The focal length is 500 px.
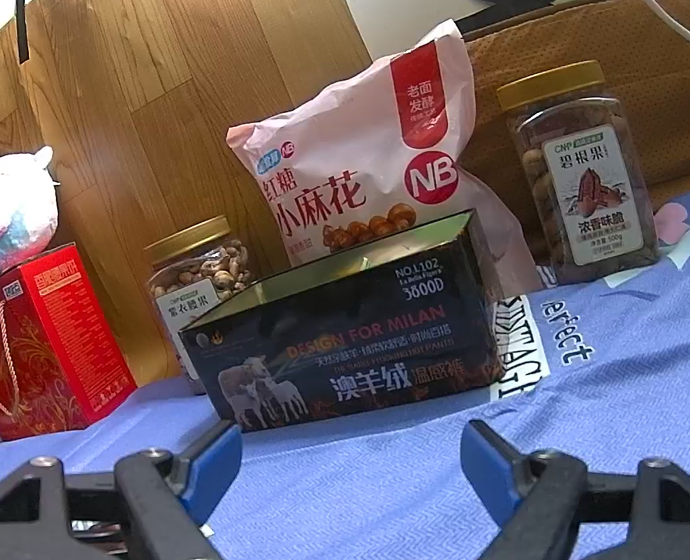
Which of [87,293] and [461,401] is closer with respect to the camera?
[461,401]

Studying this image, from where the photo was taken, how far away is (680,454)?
144mm

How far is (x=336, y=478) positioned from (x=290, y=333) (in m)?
0.099

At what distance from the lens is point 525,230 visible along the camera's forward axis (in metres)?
0.404

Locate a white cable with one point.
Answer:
(676,25)

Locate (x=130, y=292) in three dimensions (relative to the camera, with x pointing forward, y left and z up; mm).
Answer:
(567, 259, -12)

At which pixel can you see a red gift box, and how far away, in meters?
[40, 344], 0.454 meters

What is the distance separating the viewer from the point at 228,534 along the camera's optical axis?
0.210m

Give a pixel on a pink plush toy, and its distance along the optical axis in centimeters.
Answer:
[3,216], 43.0 centimeters

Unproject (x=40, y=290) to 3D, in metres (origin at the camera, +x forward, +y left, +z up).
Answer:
(0.455, 0.319, -0.007)

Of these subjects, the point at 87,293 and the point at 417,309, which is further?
the point at 87,293

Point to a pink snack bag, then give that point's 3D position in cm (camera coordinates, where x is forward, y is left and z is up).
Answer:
[363,176], at (39.5, -1.4, 8.3)

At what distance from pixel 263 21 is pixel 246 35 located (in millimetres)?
22

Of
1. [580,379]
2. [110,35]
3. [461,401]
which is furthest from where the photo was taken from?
[110,35]

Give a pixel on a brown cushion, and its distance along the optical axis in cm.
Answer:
[632, 55], 36.7 cm

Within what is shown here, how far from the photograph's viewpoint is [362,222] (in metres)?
0.399

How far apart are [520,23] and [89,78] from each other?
46.1cm

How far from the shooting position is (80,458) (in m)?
0.366

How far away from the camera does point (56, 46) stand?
484mm

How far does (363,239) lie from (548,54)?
0.237 m

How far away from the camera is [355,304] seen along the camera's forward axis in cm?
27.7

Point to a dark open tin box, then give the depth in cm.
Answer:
(356,344), 28.4 cm

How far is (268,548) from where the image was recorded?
7.53 inches
